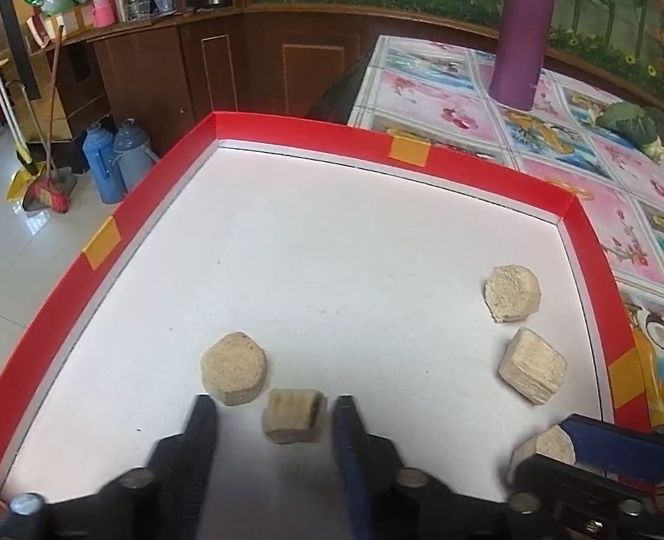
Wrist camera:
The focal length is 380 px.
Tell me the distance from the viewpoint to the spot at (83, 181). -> I'd say 65.6 in.
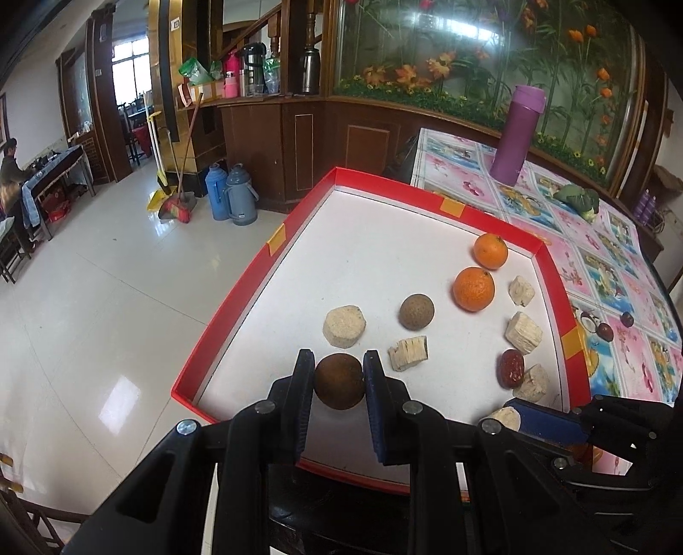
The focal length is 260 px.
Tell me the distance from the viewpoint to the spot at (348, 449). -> I'd say 4.7 in.
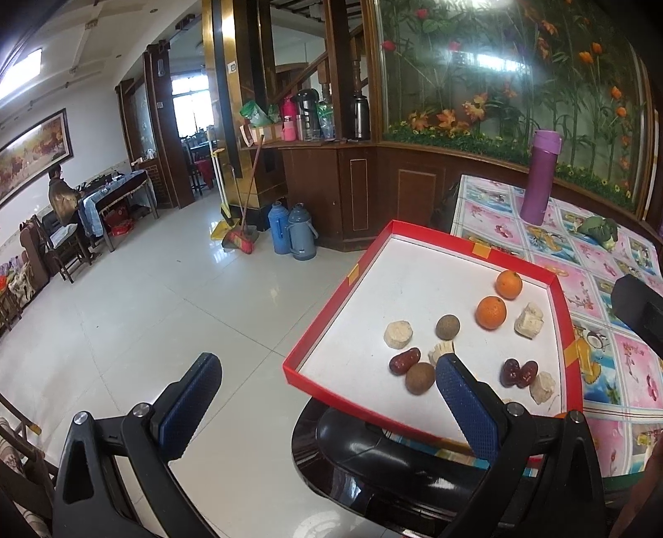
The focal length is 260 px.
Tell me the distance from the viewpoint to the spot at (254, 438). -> I'd say 32.1 in.
